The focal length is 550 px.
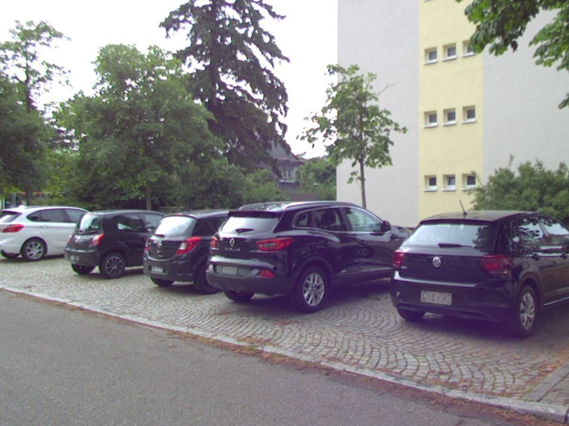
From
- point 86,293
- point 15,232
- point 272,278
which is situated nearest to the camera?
point 272,278

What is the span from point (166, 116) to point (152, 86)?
1598 millimetres

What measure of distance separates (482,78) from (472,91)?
2.15 feet

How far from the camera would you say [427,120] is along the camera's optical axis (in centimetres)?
2441

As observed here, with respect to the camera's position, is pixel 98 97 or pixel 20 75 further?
pixel 20 75

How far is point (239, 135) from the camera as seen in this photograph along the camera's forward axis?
45.1 meters

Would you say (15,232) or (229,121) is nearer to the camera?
(15,232)

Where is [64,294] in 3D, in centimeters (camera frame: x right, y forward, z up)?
(-403, 1041, -146)

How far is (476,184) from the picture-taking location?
74.0 feet

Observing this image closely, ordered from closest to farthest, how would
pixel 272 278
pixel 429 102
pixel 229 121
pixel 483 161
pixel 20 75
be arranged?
pixel 272 278 < pixel 483 161 < pixel 429 102 < pixel 20 75 < pixel 229 121

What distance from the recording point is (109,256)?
12176 mm

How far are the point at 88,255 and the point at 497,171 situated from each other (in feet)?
52.8

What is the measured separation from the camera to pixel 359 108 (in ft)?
49.0

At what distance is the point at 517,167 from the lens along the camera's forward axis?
21.4 metres

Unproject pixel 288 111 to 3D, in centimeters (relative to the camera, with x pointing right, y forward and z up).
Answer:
(37, 4802, 856)

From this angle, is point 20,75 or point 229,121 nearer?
point 20,75

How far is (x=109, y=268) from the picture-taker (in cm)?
1218

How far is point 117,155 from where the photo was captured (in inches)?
835

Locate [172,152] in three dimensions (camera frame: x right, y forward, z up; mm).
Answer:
(-4037, 20212, 2154)

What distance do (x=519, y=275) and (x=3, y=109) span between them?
2329cm

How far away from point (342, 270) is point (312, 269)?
72 centimetres

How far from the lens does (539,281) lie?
6.44 m

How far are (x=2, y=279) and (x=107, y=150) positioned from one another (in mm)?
7254
